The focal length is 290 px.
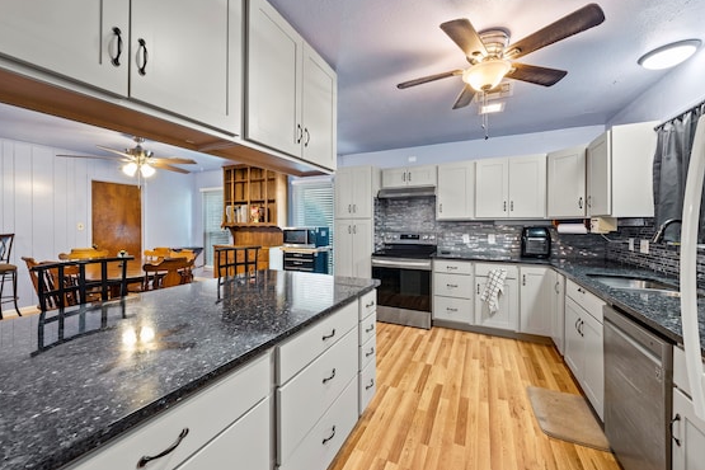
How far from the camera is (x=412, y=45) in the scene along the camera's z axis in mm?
1998

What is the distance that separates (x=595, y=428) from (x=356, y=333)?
165 cm

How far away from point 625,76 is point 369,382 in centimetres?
316

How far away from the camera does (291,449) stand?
1.15 m

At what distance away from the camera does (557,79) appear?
1947 millimetres

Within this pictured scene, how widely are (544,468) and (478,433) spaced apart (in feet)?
1.13

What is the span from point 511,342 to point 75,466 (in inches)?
147

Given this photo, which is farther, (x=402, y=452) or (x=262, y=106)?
(x=402, y=452)

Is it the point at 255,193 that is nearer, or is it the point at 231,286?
the point at 231,286

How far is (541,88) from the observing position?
2.65 metres

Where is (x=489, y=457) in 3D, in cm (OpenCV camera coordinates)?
(76, 125, 169)

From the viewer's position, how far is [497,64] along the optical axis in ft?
5.96

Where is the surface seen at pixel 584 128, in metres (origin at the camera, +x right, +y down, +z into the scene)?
(2.85, -1.31, 3.73)

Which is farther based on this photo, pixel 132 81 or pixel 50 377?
pixel 132 81

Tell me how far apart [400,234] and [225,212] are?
3364mm

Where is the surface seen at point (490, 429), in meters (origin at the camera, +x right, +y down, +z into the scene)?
(0.87, 1.24, 1.92)

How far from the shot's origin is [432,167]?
398 cm

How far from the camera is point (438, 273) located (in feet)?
12.3

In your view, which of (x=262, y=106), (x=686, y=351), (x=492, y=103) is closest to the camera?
(x=686, y=351)

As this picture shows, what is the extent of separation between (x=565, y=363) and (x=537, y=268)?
37.9 inches

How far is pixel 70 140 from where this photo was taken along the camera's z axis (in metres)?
3.97

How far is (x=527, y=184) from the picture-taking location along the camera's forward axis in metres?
3.52

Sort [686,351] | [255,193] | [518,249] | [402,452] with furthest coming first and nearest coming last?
[255,193] → [518,249] → [402,452] → [686,351]
